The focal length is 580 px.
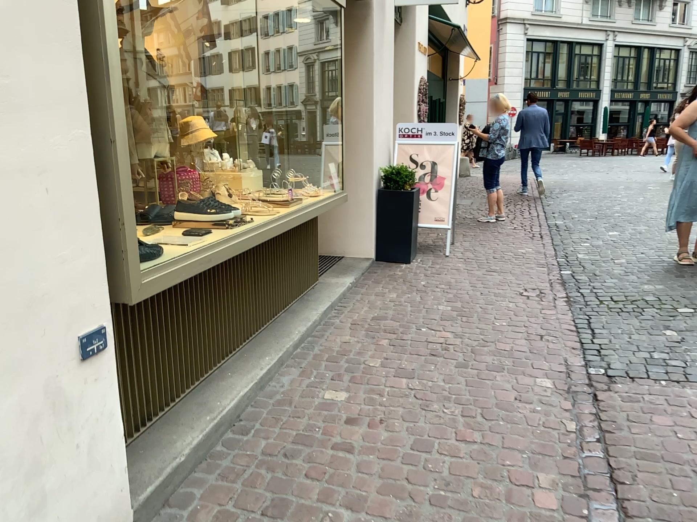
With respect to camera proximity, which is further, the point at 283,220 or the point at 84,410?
the point at 283,220

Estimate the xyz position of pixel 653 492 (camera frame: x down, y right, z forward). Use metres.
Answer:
(0.87, 1.17, 2.19)

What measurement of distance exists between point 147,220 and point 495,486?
1.87 metres

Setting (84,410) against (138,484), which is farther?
(138,484)

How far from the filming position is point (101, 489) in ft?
5.79

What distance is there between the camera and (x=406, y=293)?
4574 millimetres

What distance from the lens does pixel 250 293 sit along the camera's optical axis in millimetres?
3406

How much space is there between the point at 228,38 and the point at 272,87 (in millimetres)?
477

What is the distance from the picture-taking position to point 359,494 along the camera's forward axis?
2.17 meters

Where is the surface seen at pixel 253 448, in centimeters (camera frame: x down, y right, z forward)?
(80, -38, 247)

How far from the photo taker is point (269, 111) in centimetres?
460

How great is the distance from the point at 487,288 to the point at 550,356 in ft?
4.50

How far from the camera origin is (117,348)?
2.21 m

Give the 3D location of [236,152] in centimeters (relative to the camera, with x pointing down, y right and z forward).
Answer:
(-86, -83, 455)

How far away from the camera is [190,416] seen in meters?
2.56

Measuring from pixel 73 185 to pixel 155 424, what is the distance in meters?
1.26

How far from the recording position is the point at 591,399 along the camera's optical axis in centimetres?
289

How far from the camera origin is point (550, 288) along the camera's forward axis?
4.73 meters

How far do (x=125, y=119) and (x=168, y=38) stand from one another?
185 centimetres

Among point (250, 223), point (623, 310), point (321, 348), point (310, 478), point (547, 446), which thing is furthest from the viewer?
point (623, 310)

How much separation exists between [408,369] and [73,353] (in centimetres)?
198

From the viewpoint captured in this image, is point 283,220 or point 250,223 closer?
point 250,223

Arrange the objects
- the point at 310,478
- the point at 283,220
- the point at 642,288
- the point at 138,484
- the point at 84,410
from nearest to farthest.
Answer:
1. the point at 84,410
2. the point at 138,484
3. the point at 310,478
4. the point at 283,220
5. the point at 642,288
